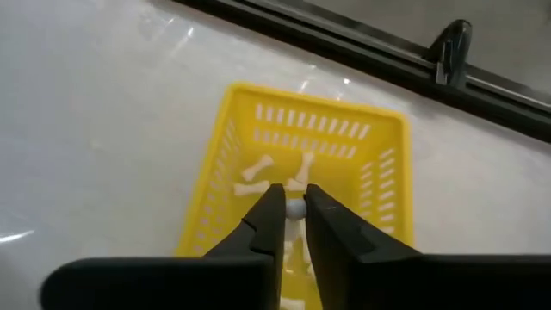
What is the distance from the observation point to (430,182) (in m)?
0.219

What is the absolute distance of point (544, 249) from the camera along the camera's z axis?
0.201 metres

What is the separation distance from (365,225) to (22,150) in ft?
0.832

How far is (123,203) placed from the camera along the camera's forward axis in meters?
0.198

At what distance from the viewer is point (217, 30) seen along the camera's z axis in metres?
0.272

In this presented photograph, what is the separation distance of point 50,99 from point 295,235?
22.6cm

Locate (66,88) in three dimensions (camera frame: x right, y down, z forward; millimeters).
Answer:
(-175, -55, 234)

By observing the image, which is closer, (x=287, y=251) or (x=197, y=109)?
(x=287, y=251)

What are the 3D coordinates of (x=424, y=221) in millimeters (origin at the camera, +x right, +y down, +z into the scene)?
(111, 51, 206)

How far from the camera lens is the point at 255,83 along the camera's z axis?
249mm

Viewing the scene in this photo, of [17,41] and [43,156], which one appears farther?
[17,41]

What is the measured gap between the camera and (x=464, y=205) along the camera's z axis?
0.699 ft

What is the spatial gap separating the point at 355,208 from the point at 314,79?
122 mm

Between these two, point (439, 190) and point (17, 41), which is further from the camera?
point (17, 41)

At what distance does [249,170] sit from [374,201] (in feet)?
0.291

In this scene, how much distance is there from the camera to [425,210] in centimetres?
21.0

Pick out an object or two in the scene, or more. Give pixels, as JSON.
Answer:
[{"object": "small white trinket", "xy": [295, 211]}]

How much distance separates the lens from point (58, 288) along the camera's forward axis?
0.034 m
